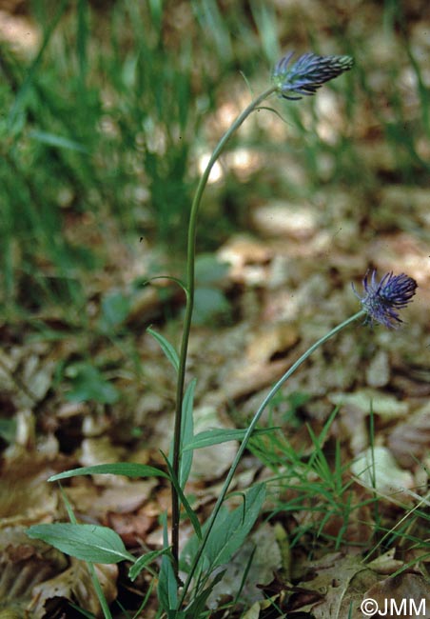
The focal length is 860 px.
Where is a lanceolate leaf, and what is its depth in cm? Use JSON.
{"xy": [83, 541], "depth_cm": 44.4}
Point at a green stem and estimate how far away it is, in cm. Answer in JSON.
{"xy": [190, 299], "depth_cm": 42.0}
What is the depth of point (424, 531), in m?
0.49
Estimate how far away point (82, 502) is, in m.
0.57
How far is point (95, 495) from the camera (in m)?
0.58
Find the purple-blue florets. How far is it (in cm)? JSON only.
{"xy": [307, 73], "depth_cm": 40.2}
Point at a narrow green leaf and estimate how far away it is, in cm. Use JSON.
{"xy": [112, 470], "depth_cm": 41.6}
